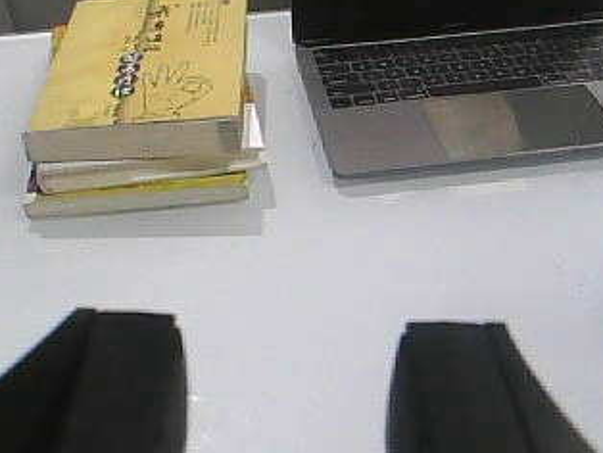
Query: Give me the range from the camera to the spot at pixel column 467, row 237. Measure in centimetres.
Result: 62.1 centimetres
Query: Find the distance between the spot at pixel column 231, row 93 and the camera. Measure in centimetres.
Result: 64.3 centimetres
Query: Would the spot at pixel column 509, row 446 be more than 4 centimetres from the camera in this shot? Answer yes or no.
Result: yes
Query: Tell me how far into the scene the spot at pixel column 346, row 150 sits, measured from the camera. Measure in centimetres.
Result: 69.1 centimetres
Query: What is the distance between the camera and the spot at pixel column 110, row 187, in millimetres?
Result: 649 millimetres
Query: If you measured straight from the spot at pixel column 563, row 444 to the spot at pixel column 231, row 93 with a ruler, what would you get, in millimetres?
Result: 566 millimetres
